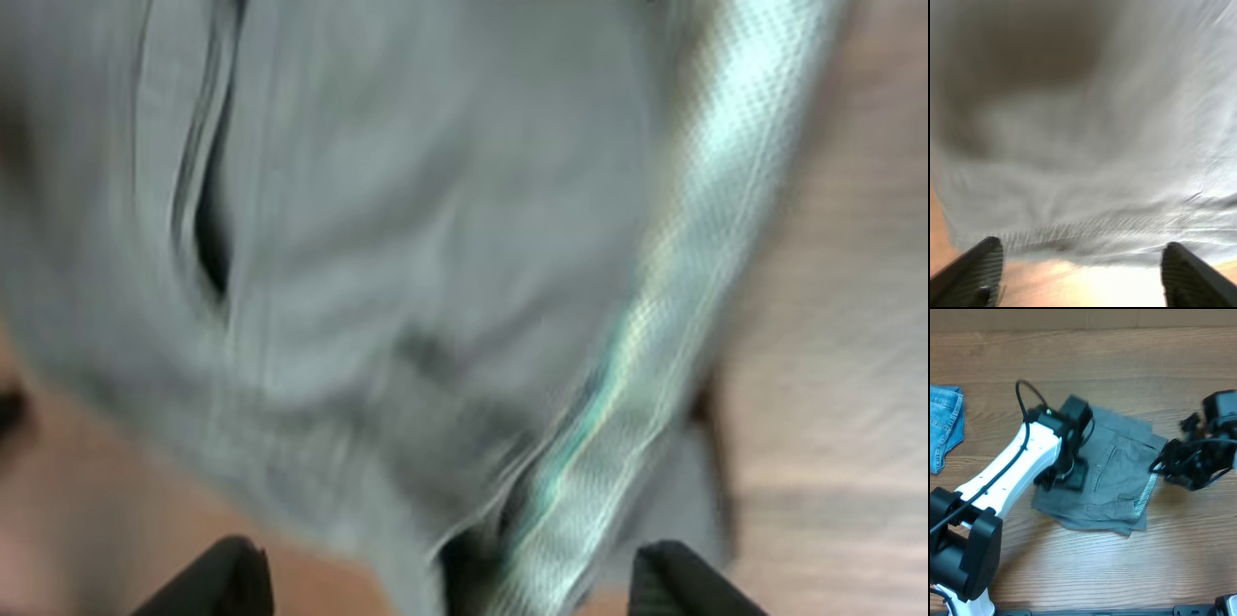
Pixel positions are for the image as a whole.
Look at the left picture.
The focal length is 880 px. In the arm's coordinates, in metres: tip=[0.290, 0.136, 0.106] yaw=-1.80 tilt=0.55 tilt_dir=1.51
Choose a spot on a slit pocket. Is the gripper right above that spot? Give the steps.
Slit pocket: pixel (209, 134)
Where the gripper would land: (739, 199)
Gap right in the image ≈ -0.153 m
Gap up in the image ≈ -0.017 m (as if seen from straight overhead; perspective puts the point's pixel above the landing spot)
Image right, in the arm's axes = (cos(yaw), sin(yaw)) = (cos(-1.80), sin(-1.80)) = (-0.227, -0.974)
Image up, in the arm's axes = (-sin(yaw), cos(yaw)) = (0.974, -0.227)
Move = gap right * image right + gap up * image up = -0.153 * (-0.227, -0.974) + (-0.017) * (0.974, -0.227) = (0.018, 0.153) m
Target = tip + move = (0.290, 0.136) + (0.018, 0.153) = (0.308, 0.289) m
Length of the move = sqrt(0.018^2 + 0.153^2) = 0.154 m
Lined up (within 0.02 m)? 0.154 >= 0.02, so no
